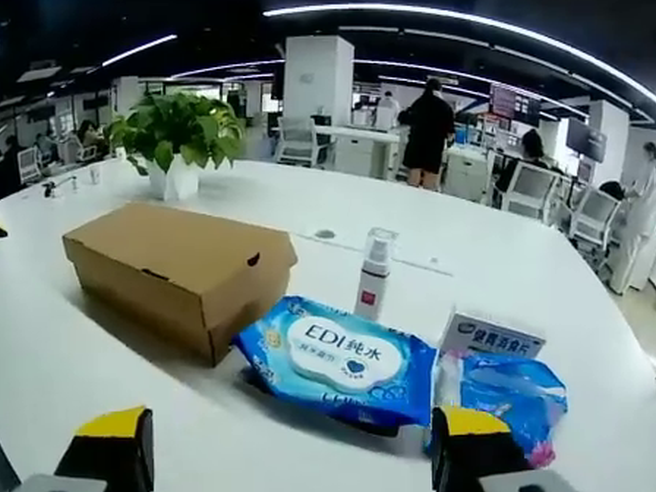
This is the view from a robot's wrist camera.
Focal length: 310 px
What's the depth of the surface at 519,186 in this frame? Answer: 7.1 ft
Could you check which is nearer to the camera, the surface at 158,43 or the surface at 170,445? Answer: The surface at 170,445
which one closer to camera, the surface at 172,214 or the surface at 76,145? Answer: The surface at 172,214
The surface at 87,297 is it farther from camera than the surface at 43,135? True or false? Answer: False
